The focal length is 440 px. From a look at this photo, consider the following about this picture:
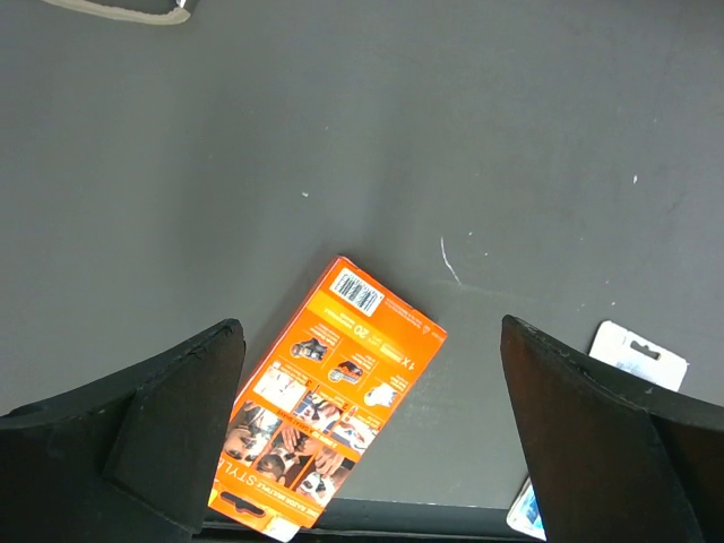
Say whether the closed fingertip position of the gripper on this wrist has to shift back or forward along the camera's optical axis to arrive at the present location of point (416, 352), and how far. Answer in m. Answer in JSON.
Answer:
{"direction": "forward", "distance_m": 0.169}

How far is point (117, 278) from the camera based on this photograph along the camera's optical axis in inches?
11.59

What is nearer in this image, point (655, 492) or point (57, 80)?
point (655, 492)

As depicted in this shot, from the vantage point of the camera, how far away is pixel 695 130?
376 mm

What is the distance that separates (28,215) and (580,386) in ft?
1.073

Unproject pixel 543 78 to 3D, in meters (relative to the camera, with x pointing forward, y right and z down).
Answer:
(0.342, 0.137, -0.151)

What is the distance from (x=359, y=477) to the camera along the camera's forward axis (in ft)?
1.140

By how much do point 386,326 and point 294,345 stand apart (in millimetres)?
65

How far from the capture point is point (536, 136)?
34.6 centimetres

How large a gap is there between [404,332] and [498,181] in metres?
0.139

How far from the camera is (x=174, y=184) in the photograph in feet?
0.969

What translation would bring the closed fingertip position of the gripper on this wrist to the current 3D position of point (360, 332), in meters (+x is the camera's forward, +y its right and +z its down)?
(0.158, -0.006, 0.022)

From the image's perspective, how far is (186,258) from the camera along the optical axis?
30.2 centimetres

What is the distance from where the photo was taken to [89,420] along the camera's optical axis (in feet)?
0.229

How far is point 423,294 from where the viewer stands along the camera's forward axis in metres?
0.341

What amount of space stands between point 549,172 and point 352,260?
17.4 centimetres

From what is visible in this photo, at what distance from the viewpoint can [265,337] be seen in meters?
0.320

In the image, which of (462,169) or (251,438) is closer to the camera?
(251,438)

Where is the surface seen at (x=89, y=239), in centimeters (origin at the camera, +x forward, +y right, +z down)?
(28.8, -18.3, -2.2)

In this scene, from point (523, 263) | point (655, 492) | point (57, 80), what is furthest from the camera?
point (523, 263)

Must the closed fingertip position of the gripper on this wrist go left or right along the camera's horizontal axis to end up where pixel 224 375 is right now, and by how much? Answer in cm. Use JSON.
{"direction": "left", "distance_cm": 4.3}

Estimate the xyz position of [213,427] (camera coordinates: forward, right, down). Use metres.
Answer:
(0.121, -0.042, 0.042)

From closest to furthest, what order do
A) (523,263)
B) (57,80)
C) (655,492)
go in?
(655,492)
(57,80)
(523,263)

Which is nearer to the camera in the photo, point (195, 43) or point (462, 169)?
point (195, 43)

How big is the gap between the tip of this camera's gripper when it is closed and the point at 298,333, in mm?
159

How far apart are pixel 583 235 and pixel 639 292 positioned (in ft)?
0.256

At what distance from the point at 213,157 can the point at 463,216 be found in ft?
0.613
